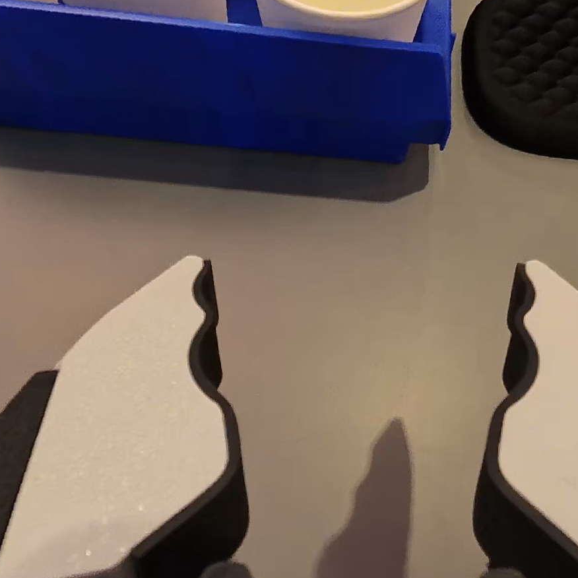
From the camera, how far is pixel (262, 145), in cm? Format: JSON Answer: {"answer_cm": 30.9}
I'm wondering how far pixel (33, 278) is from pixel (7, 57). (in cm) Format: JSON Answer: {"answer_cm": 10.6}
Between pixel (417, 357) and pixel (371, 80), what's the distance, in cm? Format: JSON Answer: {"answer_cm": 13.7}
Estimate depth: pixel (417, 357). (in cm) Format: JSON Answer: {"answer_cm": 26.9}
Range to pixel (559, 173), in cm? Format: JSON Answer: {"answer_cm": 30.1}
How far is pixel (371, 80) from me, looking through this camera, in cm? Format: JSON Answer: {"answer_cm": 23.6}
